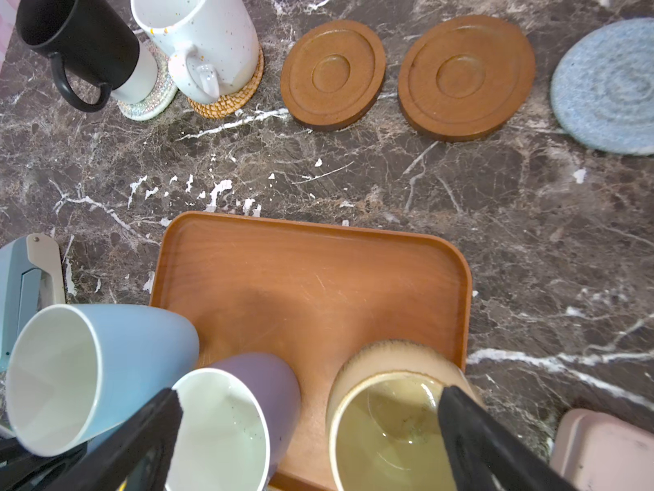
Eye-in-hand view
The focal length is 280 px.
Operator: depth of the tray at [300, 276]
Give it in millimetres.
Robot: 267 mm
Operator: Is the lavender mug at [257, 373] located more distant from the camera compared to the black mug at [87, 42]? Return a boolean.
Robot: false
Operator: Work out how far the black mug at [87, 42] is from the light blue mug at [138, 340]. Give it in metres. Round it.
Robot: 0.29 m
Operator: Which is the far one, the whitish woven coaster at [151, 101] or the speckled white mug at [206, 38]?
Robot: the whitish woven coaster
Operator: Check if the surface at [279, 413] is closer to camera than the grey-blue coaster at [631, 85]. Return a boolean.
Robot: true
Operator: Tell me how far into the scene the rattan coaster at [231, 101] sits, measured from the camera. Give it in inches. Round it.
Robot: 12 in
